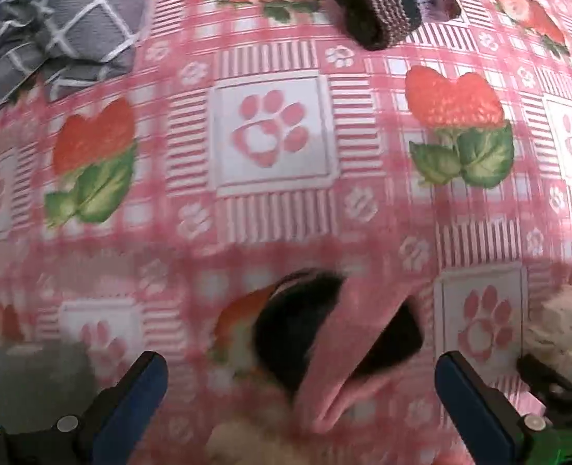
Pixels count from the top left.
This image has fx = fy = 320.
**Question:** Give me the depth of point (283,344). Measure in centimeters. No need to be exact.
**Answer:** 13

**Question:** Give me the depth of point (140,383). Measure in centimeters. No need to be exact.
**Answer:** 8

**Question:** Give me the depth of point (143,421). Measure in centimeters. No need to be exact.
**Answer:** 8

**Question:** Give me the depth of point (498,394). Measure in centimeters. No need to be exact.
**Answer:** 7

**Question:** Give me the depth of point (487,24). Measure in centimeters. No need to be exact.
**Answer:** 18

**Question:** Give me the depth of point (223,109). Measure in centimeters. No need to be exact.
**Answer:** 18

